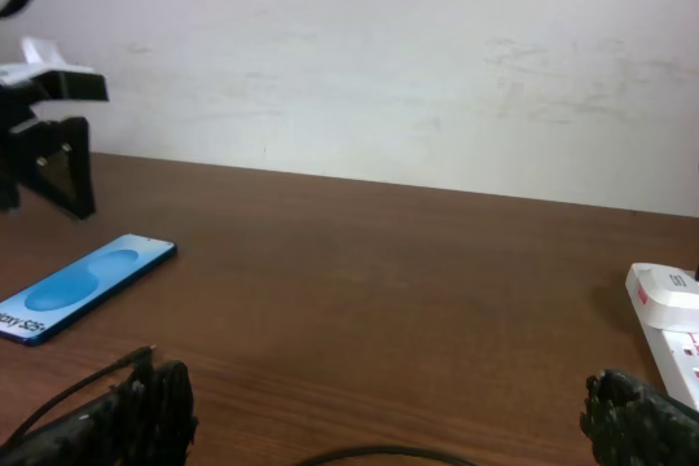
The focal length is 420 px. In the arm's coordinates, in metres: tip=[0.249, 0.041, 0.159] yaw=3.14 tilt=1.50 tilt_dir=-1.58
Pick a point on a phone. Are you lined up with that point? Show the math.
Phone: at (56, 302)
Spot straight below the gripper: below the image
Gap right in the image ~ -0.301 m
Gap up in the image ~ 0.226 m
Image right, in the arm's axes = (cos(yaw), sin(yaw)) = (cos(3.14), sin(3.14)) = (-1.000, 0.002)
Image up, in the arm's axes = (-sin(yaw), cos(yaw)) = (-0.002, -1.000)
Move = gap right * image right + gap up * image up = -0.301 * (-1.000, 0.002) + 0.226 * (-0.002, -1.000) = (0.301, -0.227) m
New position = tip + move = (0.249, 0.041) + (0.301, -0.227) = (0.550, -0.186) m
Distance to move = sqrt(0.301**2 + (-0.227)**2) = 0.377 m
Lined up (within 0.02 m)? 0.377 >= 0.02, so no
